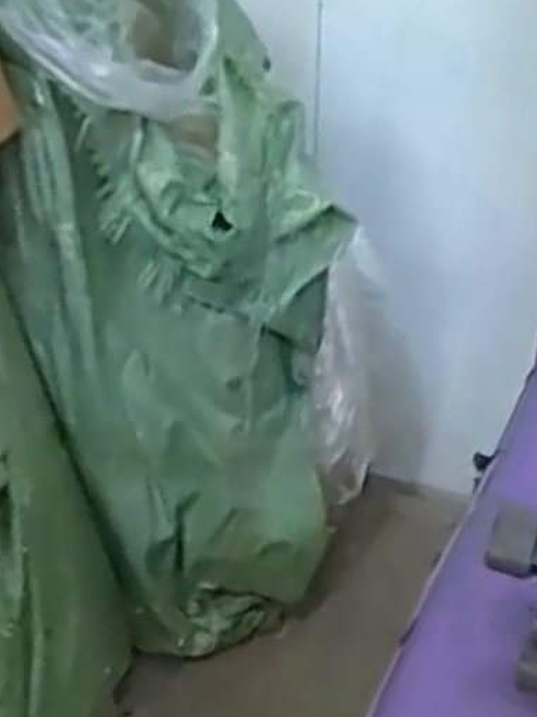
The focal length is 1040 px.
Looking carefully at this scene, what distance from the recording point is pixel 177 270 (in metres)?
1.462

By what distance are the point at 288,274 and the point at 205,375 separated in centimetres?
20.2

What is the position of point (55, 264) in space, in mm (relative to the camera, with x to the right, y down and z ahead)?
(-294, -128, 1482)

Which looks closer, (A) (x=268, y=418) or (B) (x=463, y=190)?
(A) (x=268, y=418)

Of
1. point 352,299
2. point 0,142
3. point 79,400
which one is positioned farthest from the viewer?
point 352,299

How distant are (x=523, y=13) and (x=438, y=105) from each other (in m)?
0.218

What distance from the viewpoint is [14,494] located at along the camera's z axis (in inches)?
46.34

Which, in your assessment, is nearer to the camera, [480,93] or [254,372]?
[254,372]

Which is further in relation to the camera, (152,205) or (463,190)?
(463,190)

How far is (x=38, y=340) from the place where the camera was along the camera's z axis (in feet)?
4.965

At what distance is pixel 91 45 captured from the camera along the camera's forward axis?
1.378 metres

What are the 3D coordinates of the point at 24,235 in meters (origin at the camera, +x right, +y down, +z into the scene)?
(-0.336, -0.168, 1.482)

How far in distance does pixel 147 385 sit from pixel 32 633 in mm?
472

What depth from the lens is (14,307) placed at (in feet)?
4.956

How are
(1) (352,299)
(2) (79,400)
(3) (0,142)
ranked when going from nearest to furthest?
1. (3) (0,142)
2. (2) (79,400)
3. (1) (352,299)

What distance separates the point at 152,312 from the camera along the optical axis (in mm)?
1511

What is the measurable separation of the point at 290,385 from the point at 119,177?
0.482 m

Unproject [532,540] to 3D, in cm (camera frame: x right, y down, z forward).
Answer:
(9.2, 6.3, 35.4)

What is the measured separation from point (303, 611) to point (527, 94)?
1.029 m

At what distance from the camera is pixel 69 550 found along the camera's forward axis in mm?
1353

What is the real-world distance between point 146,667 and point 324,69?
1152 millimetres

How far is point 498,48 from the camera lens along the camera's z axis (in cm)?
195.4

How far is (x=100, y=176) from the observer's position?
139.4 centimetres
